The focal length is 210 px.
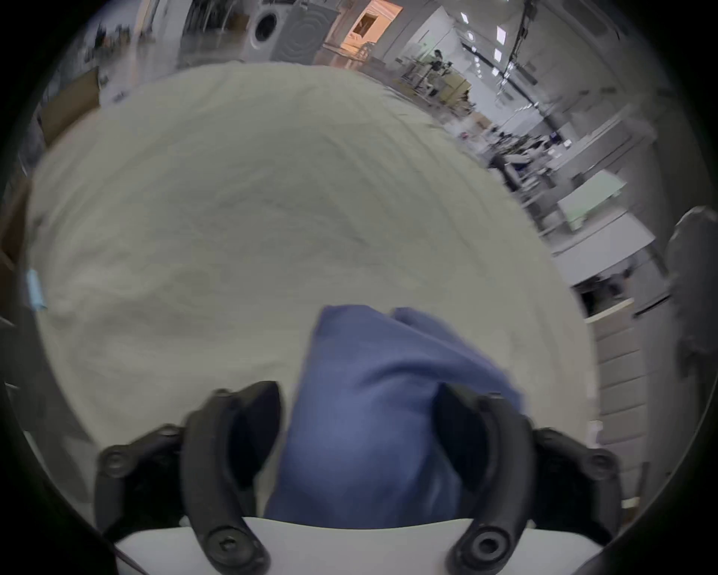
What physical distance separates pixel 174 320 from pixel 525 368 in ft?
1.608

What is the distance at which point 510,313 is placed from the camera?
32.7cm

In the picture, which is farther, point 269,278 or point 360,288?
point 360,288

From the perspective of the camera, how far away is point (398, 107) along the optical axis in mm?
614

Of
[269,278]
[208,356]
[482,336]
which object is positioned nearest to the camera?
[208,356]

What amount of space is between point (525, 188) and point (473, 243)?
14.966ft

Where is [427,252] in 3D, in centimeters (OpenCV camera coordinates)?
(9.5, -5.0, 28.5)

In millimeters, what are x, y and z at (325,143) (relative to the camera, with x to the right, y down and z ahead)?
(-57, -244, 303)

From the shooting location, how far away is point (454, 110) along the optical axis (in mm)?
4463

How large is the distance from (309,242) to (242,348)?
122mm

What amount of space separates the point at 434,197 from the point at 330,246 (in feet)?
0.875

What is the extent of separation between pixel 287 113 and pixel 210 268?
354mm

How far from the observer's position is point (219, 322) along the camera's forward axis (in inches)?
5.79

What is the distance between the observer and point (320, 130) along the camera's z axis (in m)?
0.318

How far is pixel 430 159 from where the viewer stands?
46.7 centimetres

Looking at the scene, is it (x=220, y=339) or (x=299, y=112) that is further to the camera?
(x=299, y=112)

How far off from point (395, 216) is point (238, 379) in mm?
270

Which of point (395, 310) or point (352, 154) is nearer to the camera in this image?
point (395, 310)

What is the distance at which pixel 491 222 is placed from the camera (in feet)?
1.531

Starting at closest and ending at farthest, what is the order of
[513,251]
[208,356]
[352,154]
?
1. [208,356]
2. [352,154]
3. [513,251]

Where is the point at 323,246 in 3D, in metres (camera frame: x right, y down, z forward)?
(-0.037, -0.044, 0.217)

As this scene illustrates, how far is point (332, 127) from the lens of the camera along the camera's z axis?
1.113 ft

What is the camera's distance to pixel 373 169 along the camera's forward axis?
32.3 centimetres
